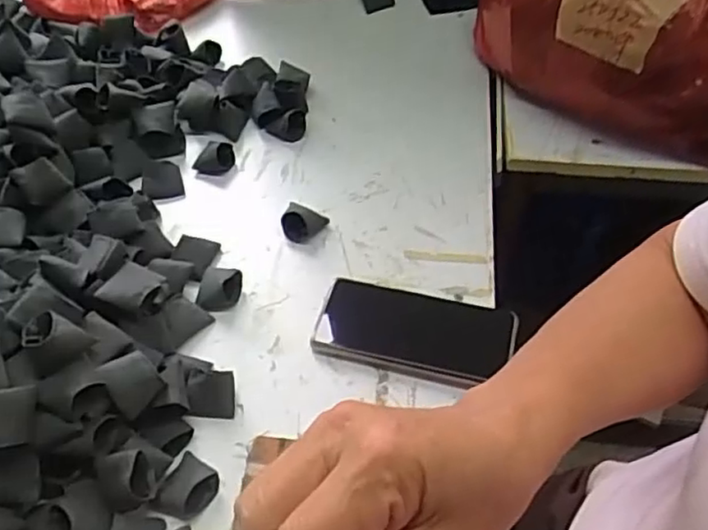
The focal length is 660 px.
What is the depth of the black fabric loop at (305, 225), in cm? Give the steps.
Edges: (285, 210), (323, 229)
Real size ≈ 4.1 cm
Apparent size = √((323 - 285)² + (229 - 210)²) = 42 px
Distance from the camera = focal length × real size / apparent size = 660 × 4.1 / 42 = 64.4 cm
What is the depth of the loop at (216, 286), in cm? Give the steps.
Edges: (198, 289), (242, 289)
Real size ≈ 3.8 cm
Apparent size = 242 - 198 = 44 px
Distance from the camera = focal length × real size / apparent size = 660 × 3.8 / 44 = 57.0 cm
